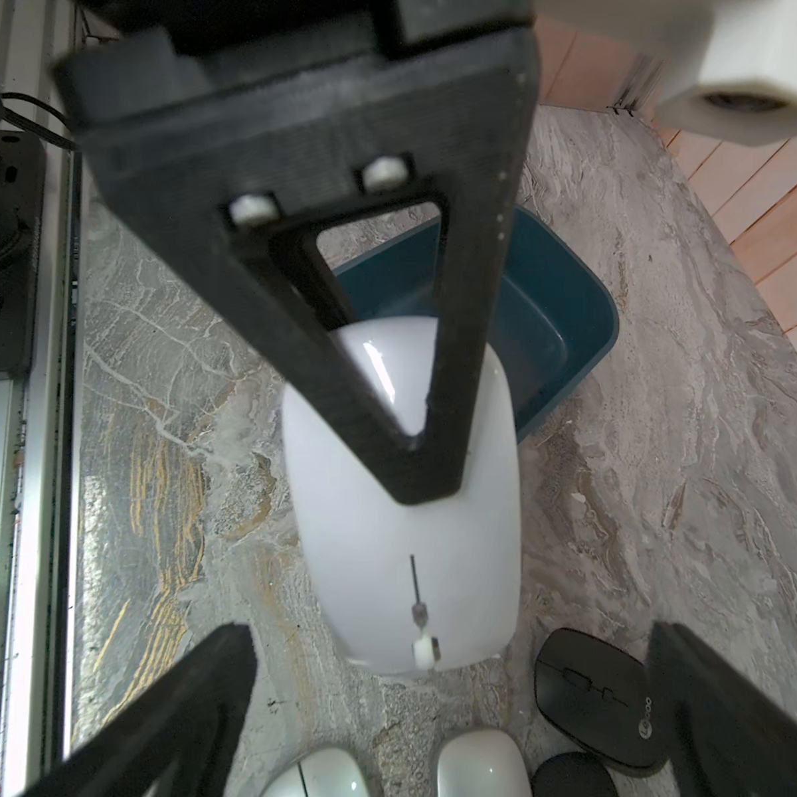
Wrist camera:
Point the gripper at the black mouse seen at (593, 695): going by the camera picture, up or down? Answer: Down.
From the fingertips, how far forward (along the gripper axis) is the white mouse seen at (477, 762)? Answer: Approx. 3.0 inches.
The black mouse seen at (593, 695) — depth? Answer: Approx. 10.8 inches.
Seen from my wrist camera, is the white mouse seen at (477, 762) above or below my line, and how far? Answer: Down by 7.9 inches.
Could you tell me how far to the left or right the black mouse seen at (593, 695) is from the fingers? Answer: Right by 3.3 inches.
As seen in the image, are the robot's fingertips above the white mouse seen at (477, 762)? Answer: Yes.
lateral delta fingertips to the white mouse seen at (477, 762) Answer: Right by 0.5 inches.
